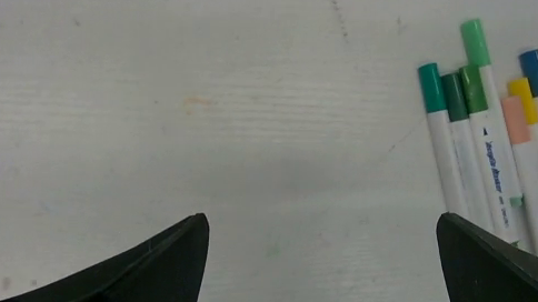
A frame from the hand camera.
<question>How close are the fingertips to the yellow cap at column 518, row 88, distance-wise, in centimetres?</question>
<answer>approx. 19 centimetres</answer>
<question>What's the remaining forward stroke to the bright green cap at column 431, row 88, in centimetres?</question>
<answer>approx. 12 centimetres</answer>
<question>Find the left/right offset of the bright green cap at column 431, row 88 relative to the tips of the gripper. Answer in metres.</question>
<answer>0.07 metres right</answer>
